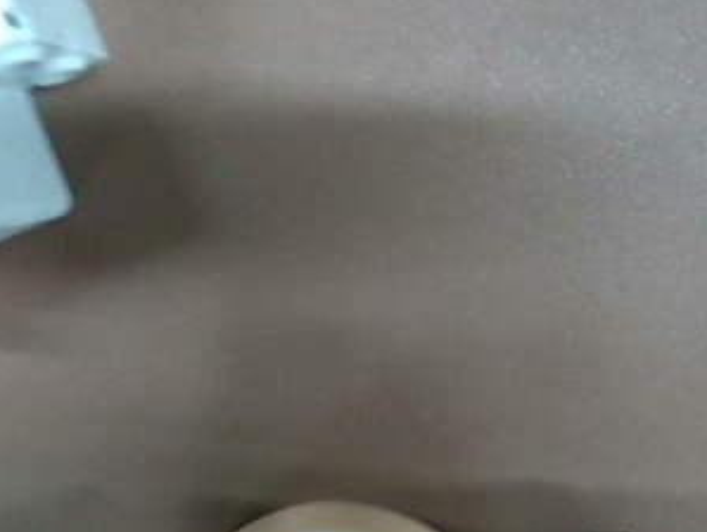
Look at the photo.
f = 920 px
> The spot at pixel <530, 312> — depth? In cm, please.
~16.4 cm
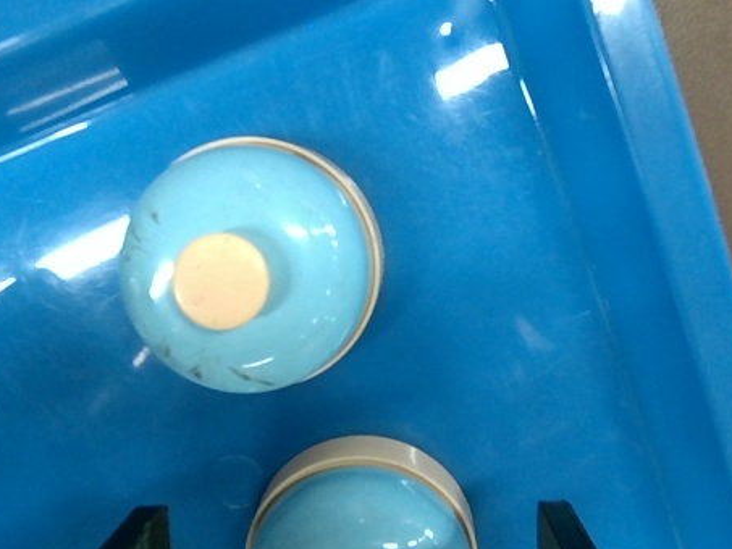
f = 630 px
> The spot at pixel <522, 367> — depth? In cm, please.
~17.3 cm
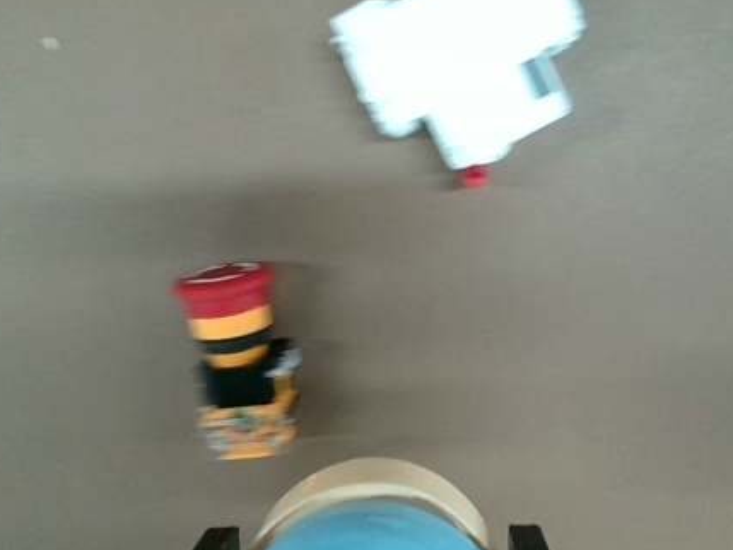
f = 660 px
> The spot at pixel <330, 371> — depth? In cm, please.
~29.1 cm
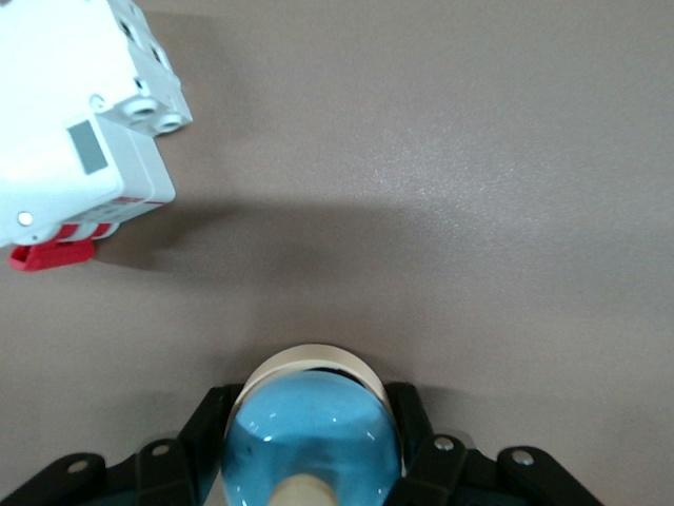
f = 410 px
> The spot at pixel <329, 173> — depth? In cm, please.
~14.5 cm
